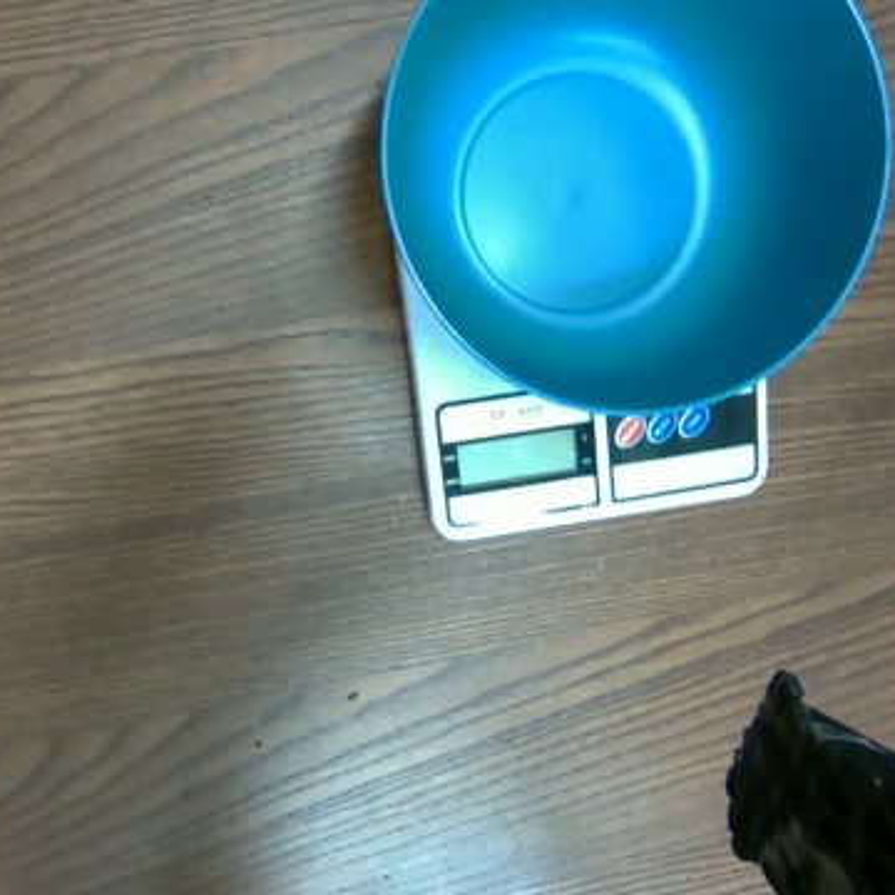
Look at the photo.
Operator: Is the blue bowl @ [642, 140] right or left of the gripper's fingertips from this viewpoint?
Robot: right
Operator: Should the gripper move up or down in the image if it needs to get away from the blue bowl @ [642, 140]?
Robot: down
Operator: Would the gripper fingertips be able to reach the white scale @ [535, 463] by moving at most 0.2m in a straight line?
Robot: no
